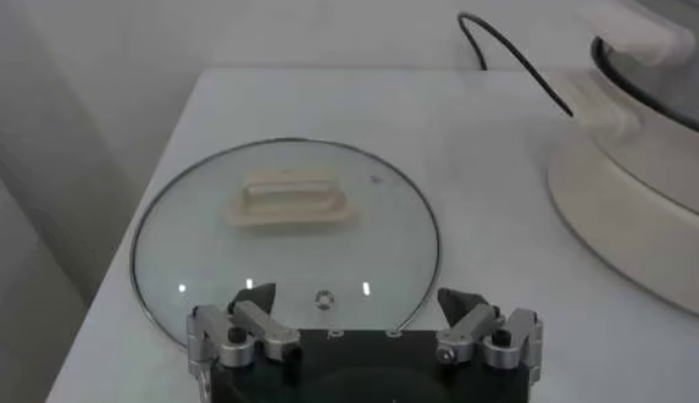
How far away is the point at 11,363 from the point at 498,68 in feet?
2.910

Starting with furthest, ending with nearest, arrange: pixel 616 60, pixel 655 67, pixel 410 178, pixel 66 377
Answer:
pixel 410 178 > pixel 616 60 > pixel 655 67 > pixel 66 377

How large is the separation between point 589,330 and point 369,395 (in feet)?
0.919

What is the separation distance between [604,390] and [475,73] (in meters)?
0.496

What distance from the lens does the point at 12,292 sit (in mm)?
585

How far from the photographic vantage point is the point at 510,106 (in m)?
0.580

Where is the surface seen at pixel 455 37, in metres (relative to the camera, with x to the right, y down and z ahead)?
(0.165, -0.256, 0.626)

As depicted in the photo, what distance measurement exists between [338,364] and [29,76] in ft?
2.287

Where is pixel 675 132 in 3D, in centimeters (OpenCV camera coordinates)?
(23.2, -4.9, 29.1)

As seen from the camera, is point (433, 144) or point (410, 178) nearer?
point (410, 178)

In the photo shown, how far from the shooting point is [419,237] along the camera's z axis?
37.7 centimetres

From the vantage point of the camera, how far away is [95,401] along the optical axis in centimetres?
26.5

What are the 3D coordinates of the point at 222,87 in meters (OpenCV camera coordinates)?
(-0.183, -0.164, 0.568)

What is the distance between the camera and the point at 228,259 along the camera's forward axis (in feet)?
1.120

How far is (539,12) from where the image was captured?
24.16 inches

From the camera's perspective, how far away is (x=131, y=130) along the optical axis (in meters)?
0.660

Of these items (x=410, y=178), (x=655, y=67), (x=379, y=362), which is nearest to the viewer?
(x=379, y=362)

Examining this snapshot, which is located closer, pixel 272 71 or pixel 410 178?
pixel 410 178

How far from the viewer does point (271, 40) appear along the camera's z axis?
596 mm

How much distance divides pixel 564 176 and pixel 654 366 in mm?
185

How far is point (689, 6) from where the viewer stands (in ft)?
0.903

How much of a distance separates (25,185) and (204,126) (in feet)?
1.529

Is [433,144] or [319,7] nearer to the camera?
[433,144]
